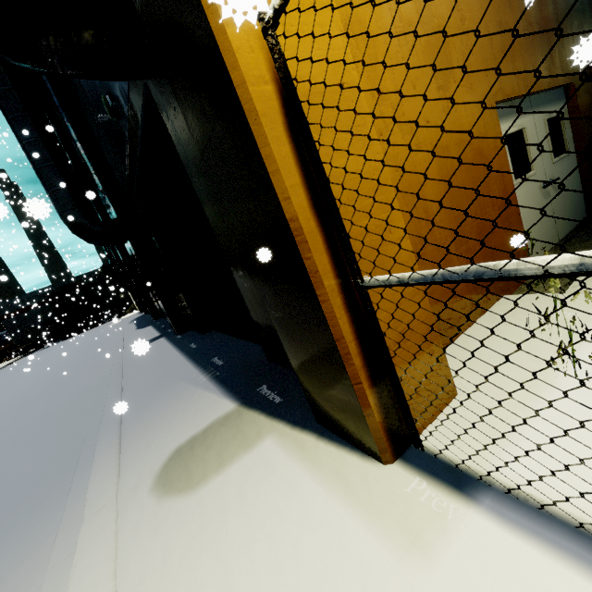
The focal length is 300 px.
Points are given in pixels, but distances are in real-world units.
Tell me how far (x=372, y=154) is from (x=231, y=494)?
2961mm

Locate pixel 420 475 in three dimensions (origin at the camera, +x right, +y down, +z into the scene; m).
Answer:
(0.85, 1.23, 2.03)

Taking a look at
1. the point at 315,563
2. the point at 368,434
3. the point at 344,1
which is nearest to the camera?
the point at 315,563

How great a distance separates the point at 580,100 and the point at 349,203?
6728mm

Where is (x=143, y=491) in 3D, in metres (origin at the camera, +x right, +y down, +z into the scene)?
(-1.56, 2.01, 3.04)

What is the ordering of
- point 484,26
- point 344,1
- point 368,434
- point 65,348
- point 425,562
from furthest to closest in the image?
point 65,348 → point 484,26 → point 344,1 → point 368,434 → point 425,562

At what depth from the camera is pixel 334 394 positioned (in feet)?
7.82

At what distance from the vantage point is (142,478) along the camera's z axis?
129 inches

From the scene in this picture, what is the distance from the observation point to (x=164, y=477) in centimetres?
311

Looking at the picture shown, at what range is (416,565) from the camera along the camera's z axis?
5.12 ft

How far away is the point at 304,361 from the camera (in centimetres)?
257

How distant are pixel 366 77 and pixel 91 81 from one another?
7.18m

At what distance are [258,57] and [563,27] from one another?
685 centimetres

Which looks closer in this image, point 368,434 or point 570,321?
point 368,434

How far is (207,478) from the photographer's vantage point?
2.83m

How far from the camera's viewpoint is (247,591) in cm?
176

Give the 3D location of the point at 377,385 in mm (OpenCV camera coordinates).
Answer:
(590, 643, 2133)

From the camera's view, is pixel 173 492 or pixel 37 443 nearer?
pixel 173 492

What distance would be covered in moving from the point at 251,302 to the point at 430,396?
9.34ft

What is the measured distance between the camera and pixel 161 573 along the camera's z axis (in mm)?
2096

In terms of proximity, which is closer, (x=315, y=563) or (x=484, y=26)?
(x=315, y=563)

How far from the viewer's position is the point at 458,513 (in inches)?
67.7

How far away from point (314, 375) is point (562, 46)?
7.19 meters
